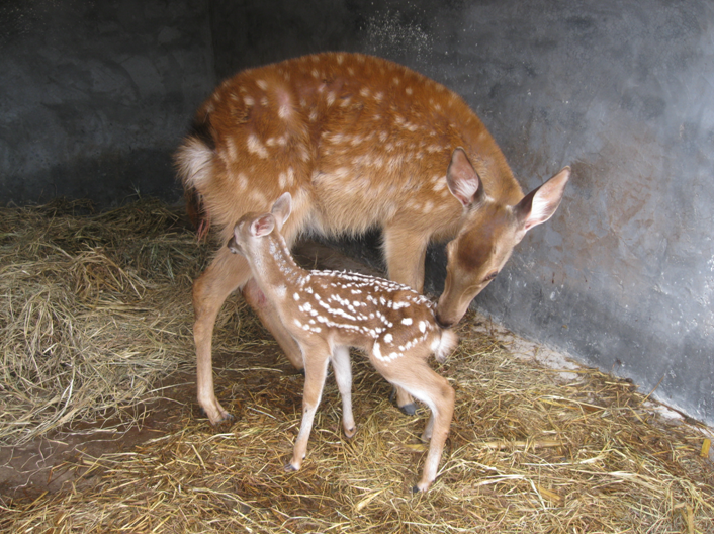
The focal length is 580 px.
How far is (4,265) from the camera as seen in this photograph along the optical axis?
4285 mm

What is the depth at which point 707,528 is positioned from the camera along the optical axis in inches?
103

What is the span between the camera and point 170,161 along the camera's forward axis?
630 centimetres

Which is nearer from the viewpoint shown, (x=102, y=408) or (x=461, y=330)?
(x=102, y=408)

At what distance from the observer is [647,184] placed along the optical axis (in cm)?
324

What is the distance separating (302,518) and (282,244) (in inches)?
49.6

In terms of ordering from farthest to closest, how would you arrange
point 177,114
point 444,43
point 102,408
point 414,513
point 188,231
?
point 177,114 > point 188,231 > point 444,43 > point 102,408 > point 414,513

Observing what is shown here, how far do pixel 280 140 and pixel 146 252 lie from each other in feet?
6.97

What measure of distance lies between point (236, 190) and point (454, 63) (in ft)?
6.02

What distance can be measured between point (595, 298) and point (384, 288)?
63.0 inches

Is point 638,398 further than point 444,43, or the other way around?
point 444,43

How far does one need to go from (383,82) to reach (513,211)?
4.13 feet

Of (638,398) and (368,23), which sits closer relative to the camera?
(638,398)

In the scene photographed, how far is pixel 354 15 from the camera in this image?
4.70 meters

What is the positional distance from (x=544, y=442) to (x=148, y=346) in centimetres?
256

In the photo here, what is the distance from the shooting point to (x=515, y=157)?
3877mm

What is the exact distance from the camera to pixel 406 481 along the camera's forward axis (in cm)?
282

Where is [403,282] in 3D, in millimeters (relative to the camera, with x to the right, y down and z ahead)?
(290, 99, 3682)

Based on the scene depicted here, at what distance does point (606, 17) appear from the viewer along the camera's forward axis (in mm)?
3205

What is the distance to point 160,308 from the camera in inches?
170

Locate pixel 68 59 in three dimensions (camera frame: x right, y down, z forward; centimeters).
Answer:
(-275, -198, 556)

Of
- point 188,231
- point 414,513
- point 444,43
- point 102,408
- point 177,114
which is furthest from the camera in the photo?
point 177,114

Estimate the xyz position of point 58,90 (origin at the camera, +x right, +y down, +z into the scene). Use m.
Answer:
(-2.87, -1.70, 5.61)
